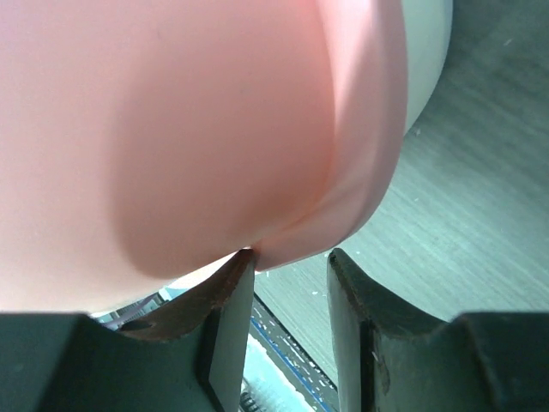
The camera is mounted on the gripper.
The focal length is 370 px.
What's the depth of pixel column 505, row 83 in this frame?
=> about 0.120 m
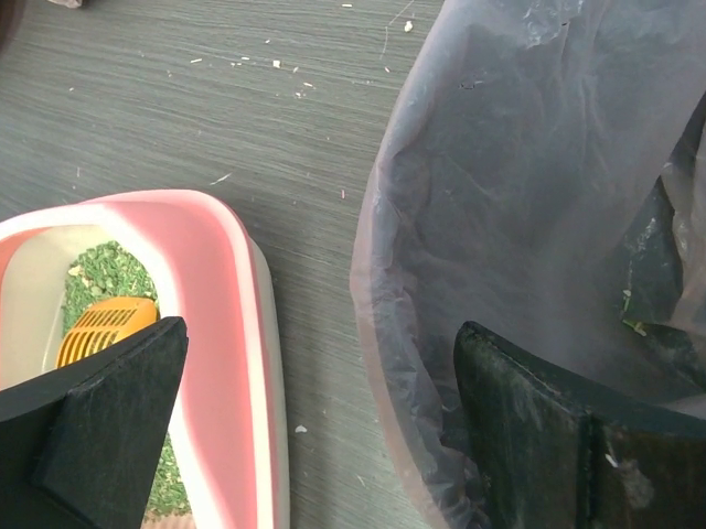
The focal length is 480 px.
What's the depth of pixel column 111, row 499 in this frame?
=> about 0.095 m
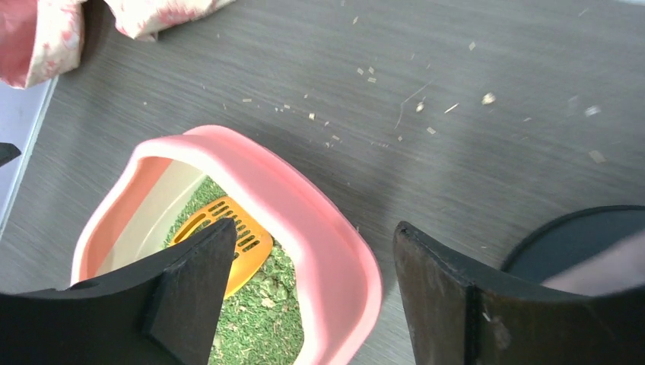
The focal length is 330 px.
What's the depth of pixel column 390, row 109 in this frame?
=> about 0.367 m
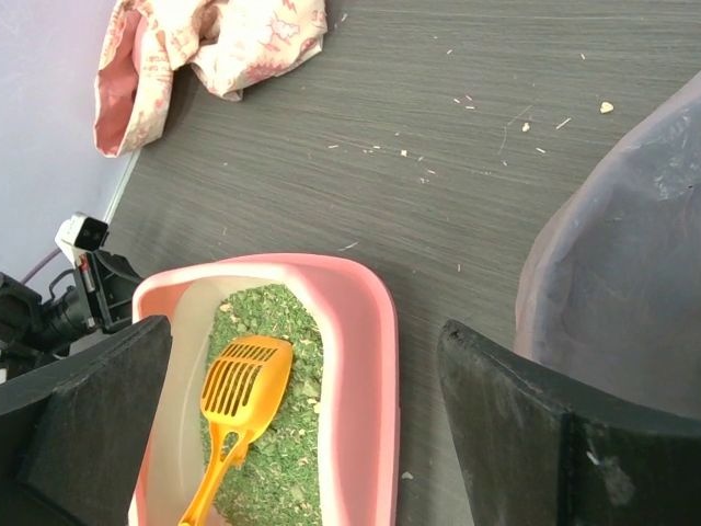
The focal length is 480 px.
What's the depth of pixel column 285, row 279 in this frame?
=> about 0.381 m
